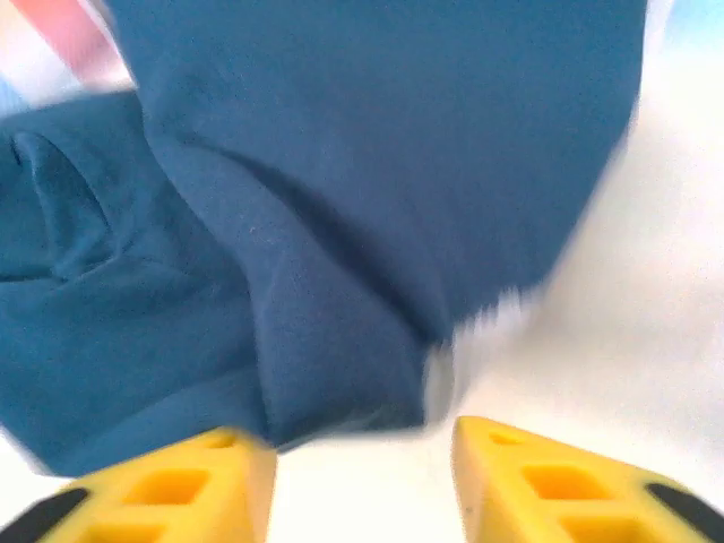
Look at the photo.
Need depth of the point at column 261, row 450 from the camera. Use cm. About 8.3 cm
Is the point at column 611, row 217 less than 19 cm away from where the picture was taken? No
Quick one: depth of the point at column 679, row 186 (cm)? About 33.6 cm
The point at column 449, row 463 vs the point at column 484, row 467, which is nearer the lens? The point at column 484, row 467
